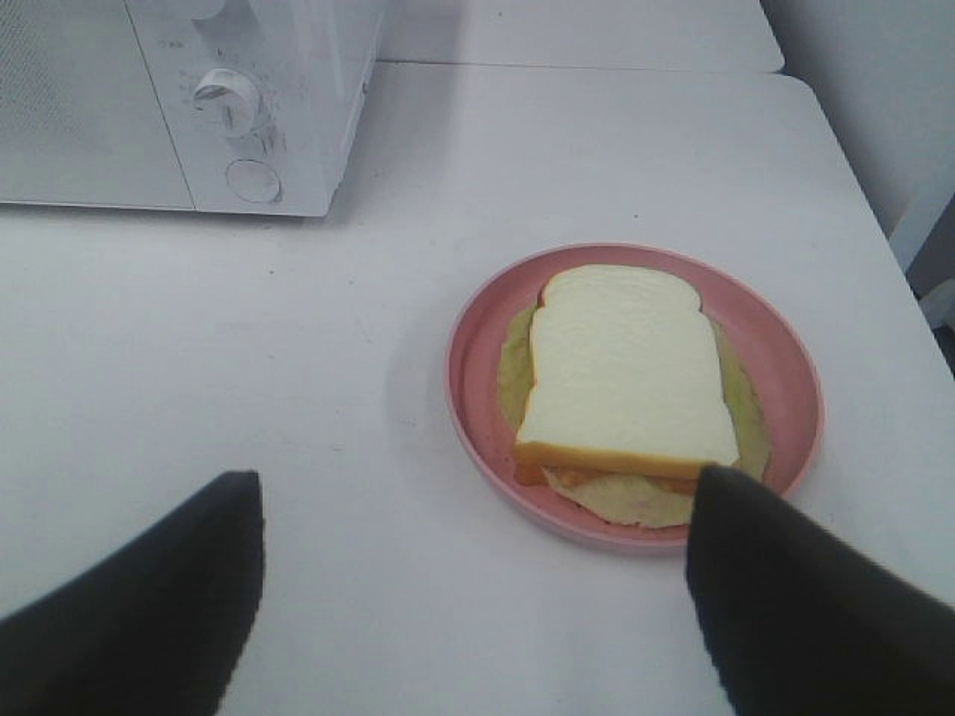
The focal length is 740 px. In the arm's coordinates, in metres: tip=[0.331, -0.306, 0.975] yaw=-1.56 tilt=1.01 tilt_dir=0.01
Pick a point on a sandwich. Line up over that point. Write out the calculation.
Sandwich: at (627, 375)
Going straight down, the gripper lands: below the picture
Gap right in the picture ≈ 0.088 m
Gap up in the picture ≈ 0.168 m
Picture right, in the arm's axes = (cos(yaw), sin(yaw)) = (cos(-1.56), sin(-1.56)) = (0.011, -1.000)
Picture up, in the arm's axes = (-sin(yaw), cos(yaw)) = (1.000, 0.011)
Move = gap right · picture right + gap up · picture up = 0.088 · (0.011, -1.000) + 0.168 · (1.000, 0.011) = (0.169, -0.086) m
Target = tip + move = (0.331, -0.306) + (0.169, -0.086) = (0.500, -0.392) m
Length of the move = √(0.169² + (-0.086)²) = 0.190 m
Lined up before moving (within 0.02 m)? 0.190 ≥ 0.02, so no
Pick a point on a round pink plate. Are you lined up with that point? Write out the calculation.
Round pink plate: at (481, 404)
Going straight down, the gripper lands: below the picture
Gap right in the picture ≈ 0.013 m
Gap up in the picture ≈ 0.176 m
Picture right, in the arm's axes = (cos(yaw), sin(yaw)) = (cos(-1.56), sin(-1.56)) = (0.011, -1.000)
Picture up, in the arm's axes = (-sin(yaw), cos(yaw)) = (1.000, 0.011)
Move = gap right · picture right + gap up · picture up = 0.013 · (0.011, -1.000) + 0.176 · (1.000, 0.011) = (0.176, -0.011) m
Target = tip + move = (0.331, -0.306) + (0.176, -0.011) = (0.507, -0.317) m
Length of the move = √(0.176² + (-0.011)²) = 0.176 m
Lined up (within 0.02 m)? 0.176 ≥ 0.02, so no
